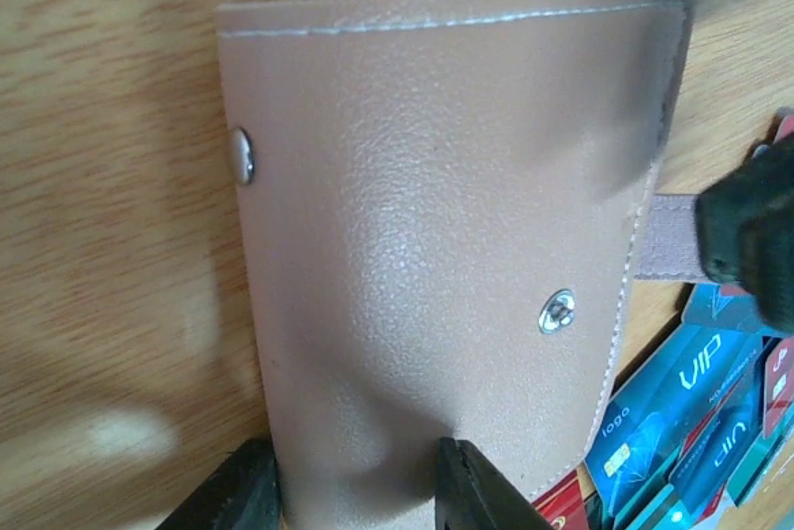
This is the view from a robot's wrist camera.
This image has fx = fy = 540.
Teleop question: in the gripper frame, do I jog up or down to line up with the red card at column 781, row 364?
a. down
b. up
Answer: a.
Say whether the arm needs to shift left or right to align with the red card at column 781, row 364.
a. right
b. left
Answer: a.
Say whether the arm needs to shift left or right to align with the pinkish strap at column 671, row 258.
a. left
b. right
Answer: b.
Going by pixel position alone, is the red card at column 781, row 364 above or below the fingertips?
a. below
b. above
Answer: b.
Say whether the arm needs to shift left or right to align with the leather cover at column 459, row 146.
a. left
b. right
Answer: b.
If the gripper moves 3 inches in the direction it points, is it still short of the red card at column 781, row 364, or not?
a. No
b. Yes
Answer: b.
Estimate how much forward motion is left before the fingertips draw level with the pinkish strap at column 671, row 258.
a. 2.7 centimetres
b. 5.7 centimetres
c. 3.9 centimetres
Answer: a.
